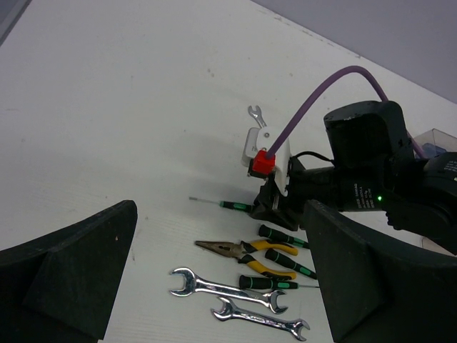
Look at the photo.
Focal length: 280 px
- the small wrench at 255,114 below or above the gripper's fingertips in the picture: above
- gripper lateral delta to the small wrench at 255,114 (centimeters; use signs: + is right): 5
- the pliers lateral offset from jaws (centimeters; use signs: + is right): 2
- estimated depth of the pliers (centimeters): 41
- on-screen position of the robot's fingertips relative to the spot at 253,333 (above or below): above
